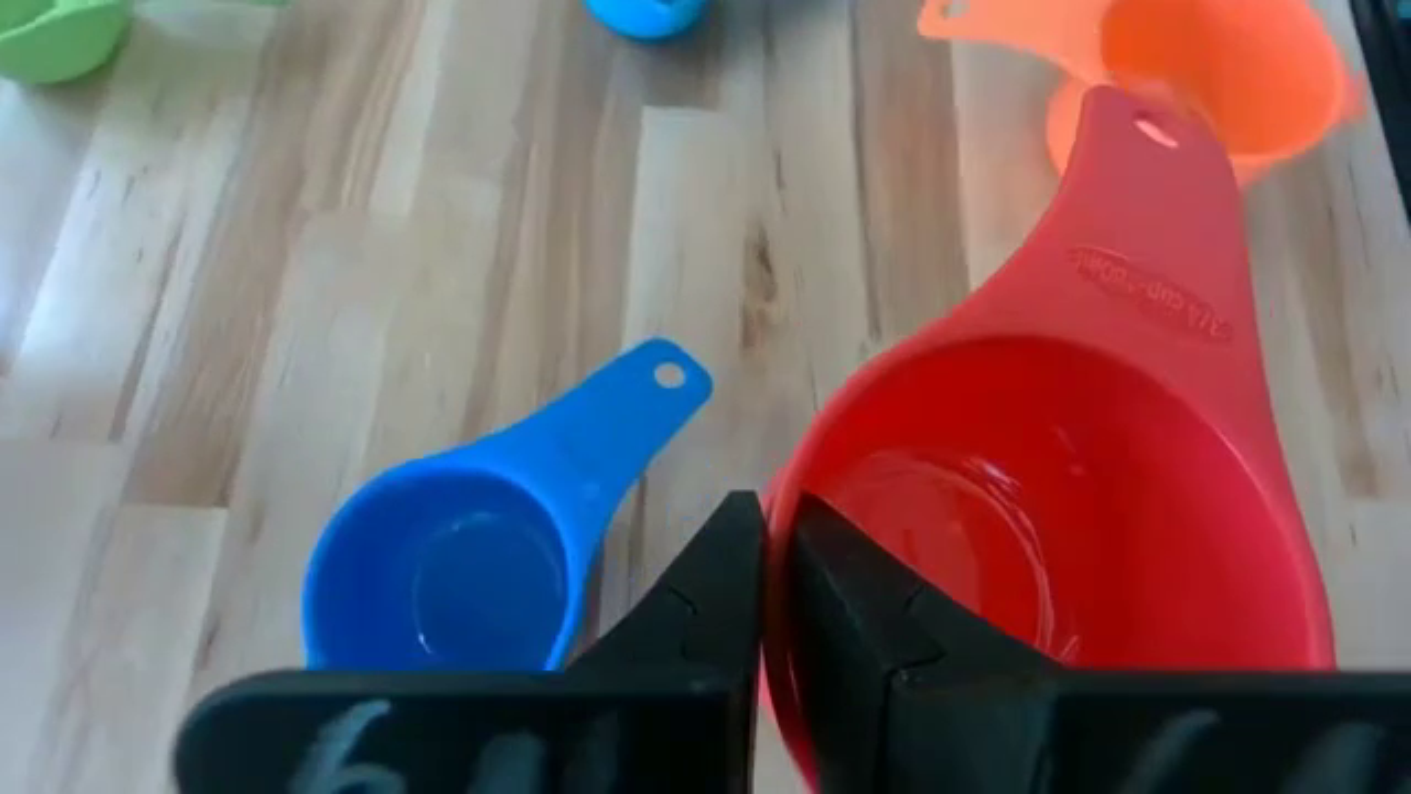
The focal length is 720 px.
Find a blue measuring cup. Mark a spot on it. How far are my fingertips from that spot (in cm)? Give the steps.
Where the fingertips would meet: pixel (776, 528), depth ≈ 11.0 cm
Blue measuring cup: pixel (457, 548), depth ≈ 24.1 cm
Ahead = object depth - fingertip depth = 24.1 - 11.0 = 13.1 cm
Right of the fingertips ≈ -9.5 cm
Down from the fingertips ≈ 3.0 cm
Distance = √(ahead² + right² + down²) = √(13.1² + (-9.5)² + 3.0²) = 16.5 cm
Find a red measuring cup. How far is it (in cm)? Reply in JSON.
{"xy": [1041, 448], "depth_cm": 12.4}
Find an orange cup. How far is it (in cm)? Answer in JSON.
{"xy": [1237, 58], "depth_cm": 26.1}
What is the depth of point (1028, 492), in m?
0.13
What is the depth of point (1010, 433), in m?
0.12
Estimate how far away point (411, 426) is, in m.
0.26
